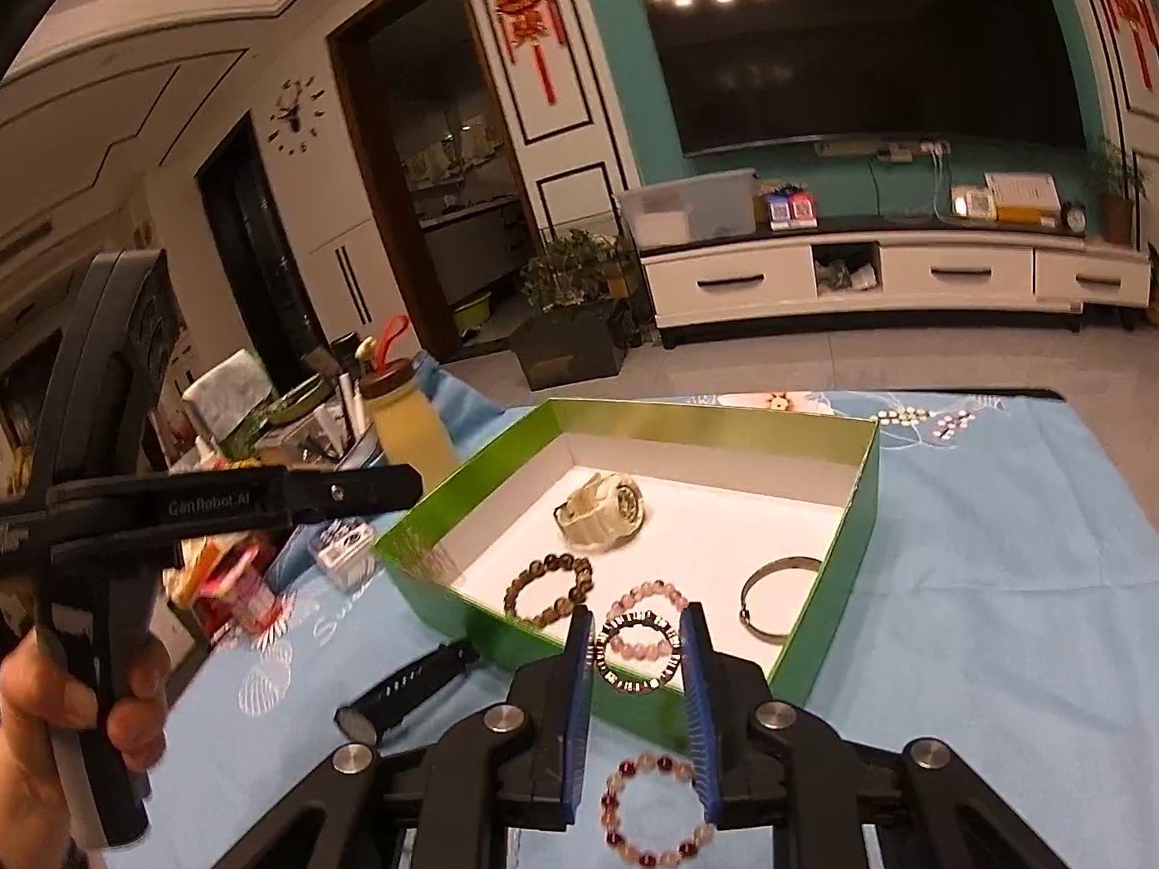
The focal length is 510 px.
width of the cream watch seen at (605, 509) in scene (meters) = 0.06
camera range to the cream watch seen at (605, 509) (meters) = 0.35
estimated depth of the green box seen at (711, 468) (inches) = 15
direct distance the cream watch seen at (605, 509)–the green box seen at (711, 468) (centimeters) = 9
